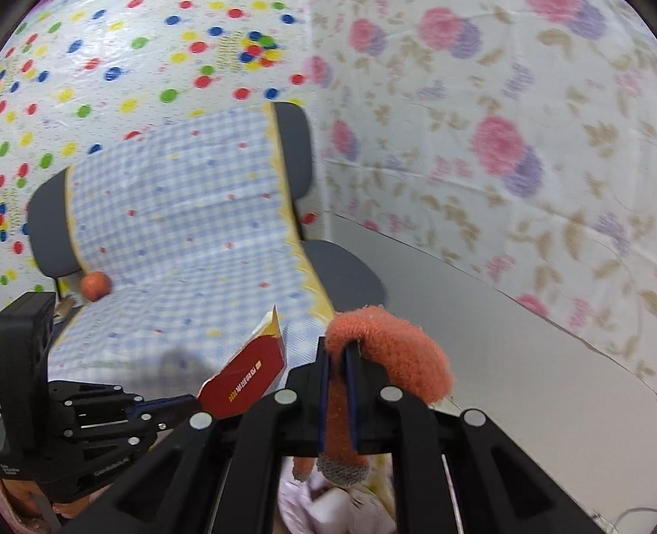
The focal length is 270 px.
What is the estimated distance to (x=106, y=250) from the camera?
1.630 feet

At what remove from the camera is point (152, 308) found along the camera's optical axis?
1.286 feet

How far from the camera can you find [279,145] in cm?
58.1

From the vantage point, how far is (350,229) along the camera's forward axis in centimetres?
88.6

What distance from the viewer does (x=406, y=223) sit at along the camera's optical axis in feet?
2.135

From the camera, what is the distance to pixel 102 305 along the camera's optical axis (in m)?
0.447

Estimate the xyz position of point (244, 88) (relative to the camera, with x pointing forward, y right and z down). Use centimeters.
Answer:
(66.4, -25.6, -54.8)

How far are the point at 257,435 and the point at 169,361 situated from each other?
31.8cm

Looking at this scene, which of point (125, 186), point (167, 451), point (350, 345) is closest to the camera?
point (167, 451)

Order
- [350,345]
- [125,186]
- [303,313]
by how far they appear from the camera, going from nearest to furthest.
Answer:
[350,345]
[303,313]
[125,186]

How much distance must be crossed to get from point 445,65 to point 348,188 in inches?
19.45

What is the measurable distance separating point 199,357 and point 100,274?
0.448 meters

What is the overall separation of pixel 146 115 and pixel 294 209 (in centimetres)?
53.4

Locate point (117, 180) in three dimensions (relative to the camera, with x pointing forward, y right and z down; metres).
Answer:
(0.467, -0.496, -0.210)

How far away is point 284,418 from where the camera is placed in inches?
2.68

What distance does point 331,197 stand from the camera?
92.7cm

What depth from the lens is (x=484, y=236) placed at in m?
0.461

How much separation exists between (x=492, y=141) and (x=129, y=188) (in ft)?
2.489

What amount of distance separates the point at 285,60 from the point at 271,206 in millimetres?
535

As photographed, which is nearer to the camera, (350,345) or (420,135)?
(350,345)

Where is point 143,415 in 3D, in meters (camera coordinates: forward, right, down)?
(0.131, -0.127, 0.099)

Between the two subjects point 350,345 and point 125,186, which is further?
point 125,186

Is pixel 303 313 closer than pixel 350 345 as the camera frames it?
No
